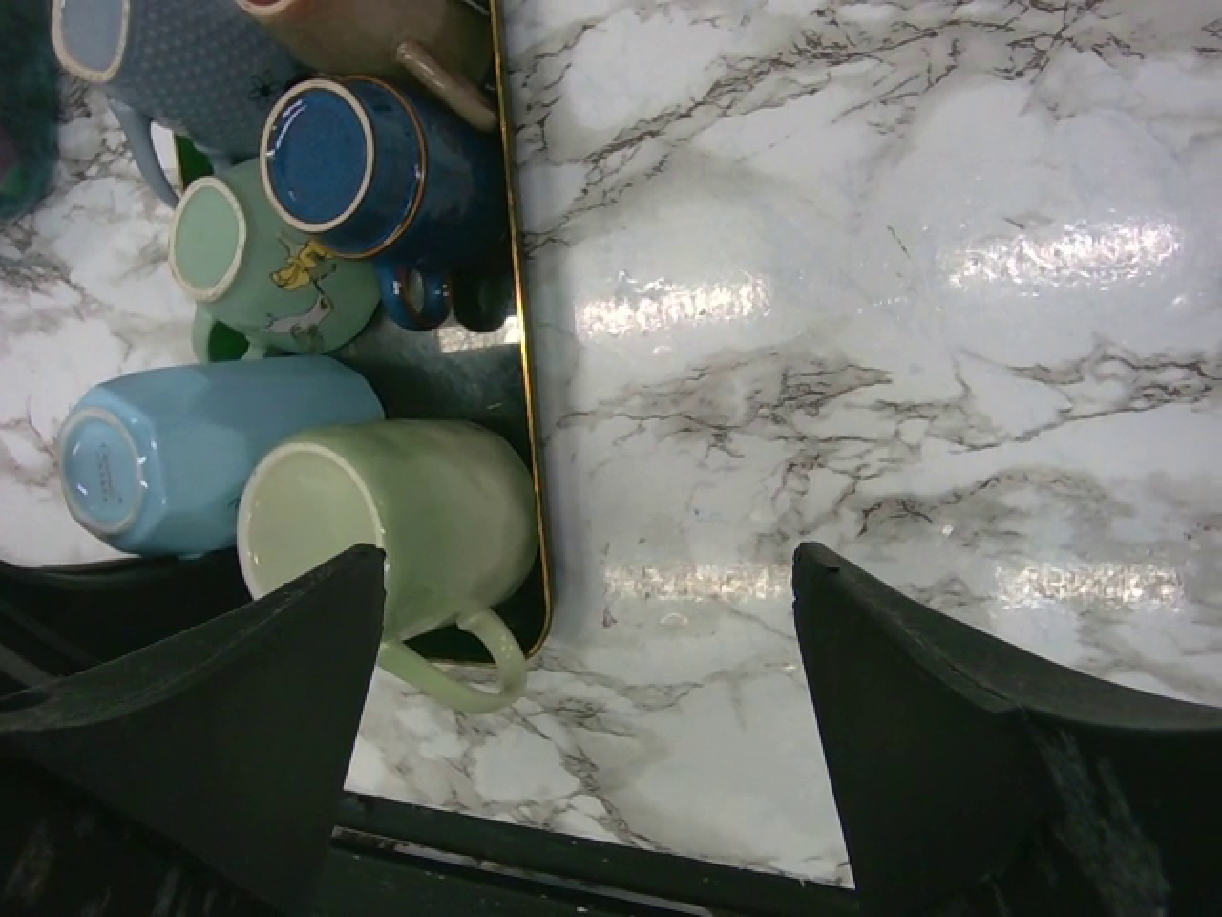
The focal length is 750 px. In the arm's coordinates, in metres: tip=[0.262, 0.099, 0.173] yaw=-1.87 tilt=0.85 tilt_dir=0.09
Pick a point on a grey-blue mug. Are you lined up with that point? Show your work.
Grey-blue mug: at (184, 65)
Spot straight below the gripper: (761, 471)
Offset right in the picture ≈ -0.205 m
Offset up in the picture ≈ 0.160 m
Picture right, in the arm's axes = (cos(yaw), sin(yaw)) = (cos(-1.87), sin(-1.87)) = (-0.295, -0.956)
Picture up, in the arm's axes = (-sin(yaw), cos(yaw)) = (0.956, -0.295)
Move = offset right * picture right + offset up * picture up = -0.205 * (-0.295, -0.956) + 0.160 * (0.956, -0.295) = (0.213, 0.149) m
Goal = tip + move = (0.262, 0.099) + (0.213, 0.149) = (0.475, 0.248) m
Distance to move = sqrt(0.213^2 + 0.149^2) = 0.260 m
Lined up (within 0.02 m)? 0.260 >= 0.02, so no
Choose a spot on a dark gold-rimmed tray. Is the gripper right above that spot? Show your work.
Dark gold-rimmed tray: at (447, 373)
Spot straight below the gripper: (761, 471)
Offset right in the picture ≈ -0.142 m
Offset up in the picture ≈ 0.041 m
Picture right, in the arm's axes = (cos(yaw), sin(yaw)) = (cos(-1.87), sin(-1.87)) = (-0.295, -0.956)
Picture up, in the arm's axes = (-sin(yaw), cos(yaw)) = (0.956, -0.295)
Move = offset right * picture right + offset up * picture up = -0.142 * (-0.295, -0.956) + 0.041 * (0.956, -0.295) = (0.081, 0.124) m
Goal = tip + move = (0.262, 0.099) + (0.081, 0.124) = (0.343, 0.223) m
Distance to move = sqrt(0.081^2 + 0.124^2) = 0.148 m
Lined up (within 0.02 m)? 0.148 >= 0.02, so no
